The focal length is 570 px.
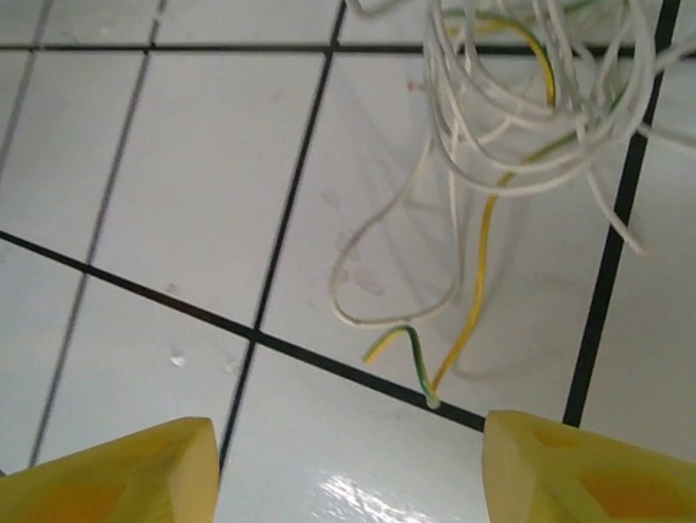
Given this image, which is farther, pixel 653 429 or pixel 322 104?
pixel 322 104

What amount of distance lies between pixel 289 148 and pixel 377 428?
0.313ft

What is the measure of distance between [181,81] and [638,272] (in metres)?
0.18

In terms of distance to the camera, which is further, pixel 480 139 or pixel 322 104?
pixel 322 104

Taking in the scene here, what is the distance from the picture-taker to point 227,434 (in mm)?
189

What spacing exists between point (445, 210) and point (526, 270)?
0.03 m

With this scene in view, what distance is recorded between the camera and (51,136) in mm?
274

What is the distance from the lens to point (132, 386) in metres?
0.22

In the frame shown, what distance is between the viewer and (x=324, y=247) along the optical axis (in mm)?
180

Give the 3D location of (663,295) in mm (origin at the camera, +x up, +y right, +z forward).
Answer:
(-8, 71, 130)

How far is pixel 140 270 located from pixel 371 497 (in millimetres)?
125

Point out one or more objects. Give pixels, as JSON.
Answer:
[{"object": "yellow-green strand", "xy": [487, 246]}, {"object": "cables", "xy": [523, 72]}]

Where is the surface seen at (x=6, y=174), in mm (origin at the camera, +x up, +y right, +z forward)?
(46, -179, 291)

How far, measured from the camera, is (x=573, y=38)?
0.15 m

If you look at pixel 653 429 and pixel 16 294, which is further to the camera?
pixel 16 294

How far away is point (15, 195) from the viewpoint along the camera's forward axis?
283 millimetres

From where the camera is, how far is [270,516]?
0.577 feet

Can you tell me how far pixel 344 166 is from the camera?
181mm
